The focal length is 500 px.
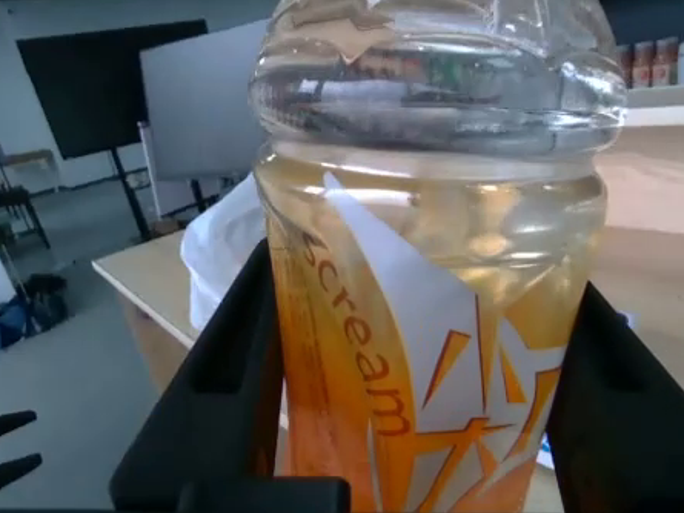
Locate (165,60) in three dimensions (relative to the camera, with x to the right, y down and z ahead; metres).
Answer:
(-0.408, -0.455, 1.179)

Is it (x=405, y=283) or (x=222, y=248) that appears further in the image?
(x=222, y=248)

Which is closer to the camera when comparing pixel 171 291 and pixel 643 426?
pixel 643 426

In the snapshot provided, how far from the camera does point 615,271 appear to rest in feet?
1.848

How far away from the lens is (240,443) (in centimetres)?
7.1

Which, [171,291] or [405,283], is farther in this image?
[171,291]

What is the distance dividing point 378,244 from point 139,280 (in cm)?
94.4

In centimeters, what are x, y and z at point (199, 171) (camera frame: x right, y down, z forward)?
(-33.2, -19.9, 118.7)

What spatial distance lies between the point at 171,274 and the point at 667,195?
80.5 cm

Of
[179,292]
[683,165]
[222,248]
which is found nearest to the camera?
[683,165]

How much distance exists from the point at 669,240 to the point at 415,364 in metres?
0.652

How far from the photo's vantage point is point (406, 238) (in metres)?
0.075

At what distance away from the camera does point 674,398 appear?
0.076 meters

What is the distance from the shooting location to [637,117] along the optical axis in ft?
1.697

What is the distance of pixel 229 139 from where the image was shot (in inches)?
43.65

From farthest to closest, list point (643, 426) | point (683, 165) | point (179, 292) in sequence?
point (179, 292) > point (683, 165) > point (643, 426)

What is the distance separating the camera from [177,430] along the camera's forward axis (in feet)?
0.237

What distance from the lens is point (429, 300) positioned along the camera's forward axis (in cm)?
7.6

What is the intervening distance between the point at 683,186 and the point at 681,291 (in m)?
0.168

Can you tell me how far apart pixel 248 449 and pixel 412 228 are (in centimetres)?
4.0

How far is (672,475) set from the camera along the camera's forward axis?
0.064 metres

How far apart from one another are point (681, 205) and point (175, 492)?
69.9 cm

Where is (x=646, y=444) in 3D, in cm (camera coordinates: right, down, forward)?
(4.4, 2.7, 6.9)
